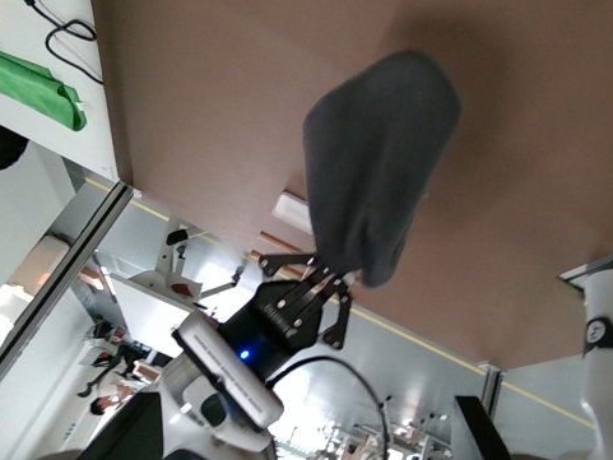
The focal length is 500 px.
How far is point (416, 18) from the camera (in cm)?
59.1
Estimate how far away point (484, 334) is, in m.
1.30
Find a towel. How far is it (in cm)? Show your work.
Position in the image: (380, 159)
Endpoints: (321, 263), (411, 51)
Span in pixels = sqrt((411 - 321)**2 + (263 - 51)**2) = 230 px
Physical span ~ 27.1 cm
Depth = focal length * physical span / span in pixels = 500 * 27.1 / 230 = 58.9 cm
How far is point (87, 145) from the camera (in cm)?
121.2
